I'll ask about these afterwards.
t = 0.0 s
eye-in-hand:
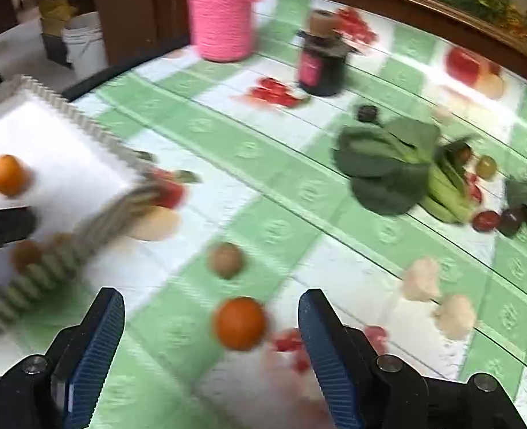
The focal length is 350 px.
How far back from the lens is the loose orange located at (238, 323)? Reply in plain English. Looks like 17.8 centimeters.
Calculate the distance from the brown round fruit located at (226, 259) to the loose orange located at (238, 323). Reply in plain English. It's about 4.7 centimeters.
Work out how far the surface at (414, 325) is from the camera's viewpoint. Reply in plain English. About 21.2 centimeters.
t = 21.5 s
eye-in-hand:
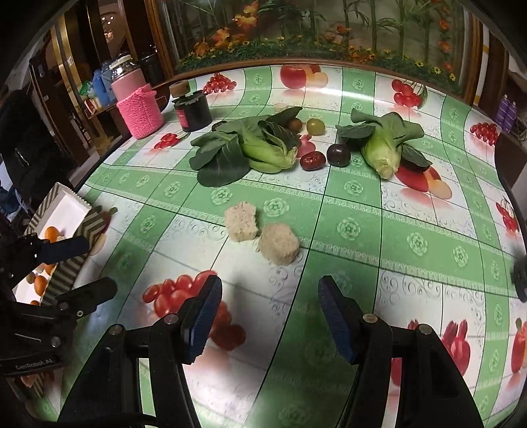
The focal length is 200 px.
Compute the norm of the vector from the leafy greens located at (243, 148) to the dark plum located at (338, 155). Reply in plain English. The distance is about 10.0 centimeters.
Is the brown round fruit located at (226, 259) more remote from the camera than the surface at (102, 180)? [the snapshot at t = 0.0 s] Nope.
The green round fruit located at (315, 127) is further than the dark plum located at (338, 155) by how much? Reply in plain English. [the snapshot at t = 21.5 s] Estimated 4.2 centimeters.
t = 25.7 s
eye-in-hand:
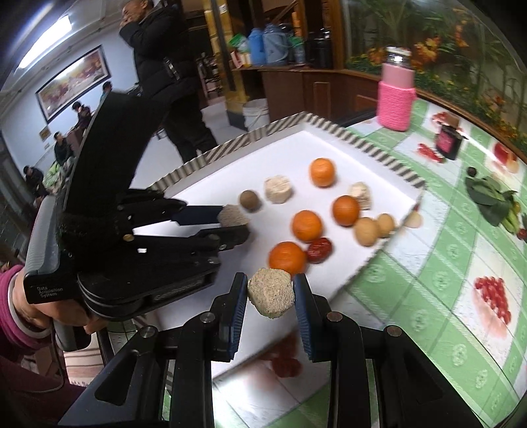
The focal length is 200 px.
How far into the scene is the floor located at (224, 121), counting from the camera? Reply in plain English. Roughly 234.3 centimeters.
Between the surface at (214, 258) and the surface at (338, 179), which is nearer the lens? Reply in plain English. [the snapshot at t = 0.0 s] Looks like the surface at (214, 258).
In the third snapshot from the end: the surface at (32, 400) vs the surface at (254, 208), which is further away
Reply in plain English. The surface at (254, 208) is farther.
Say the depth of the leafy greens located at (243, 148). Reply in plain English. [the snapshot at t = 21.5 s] 19.5 centimeters.
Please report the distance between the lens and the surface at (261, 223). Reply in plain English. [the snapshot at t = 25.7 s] That's 21.4 centimeters.
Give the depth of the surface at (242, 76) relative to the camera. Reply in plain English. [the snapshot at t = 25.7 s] Its depth is about 152.9 centimeters.
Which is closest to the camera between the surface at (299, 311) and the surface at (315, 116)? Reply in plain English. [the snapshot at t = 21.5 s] The surface at (299, 311), I think.
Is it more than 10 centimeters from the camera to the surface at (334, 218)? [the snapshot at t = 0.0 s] Yep.
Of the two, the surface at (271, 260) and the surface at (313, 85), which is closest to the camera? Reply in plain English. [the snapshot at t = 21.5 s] The closer one is the surface at (271, 260).
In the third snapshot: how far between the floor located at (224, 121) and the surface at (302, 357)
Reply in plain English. About 272.0 centimeters apart.
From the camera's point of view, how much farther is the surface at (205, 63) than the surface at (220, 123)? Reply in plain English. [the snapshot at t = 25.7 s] 74.1 centimeters, approximately.
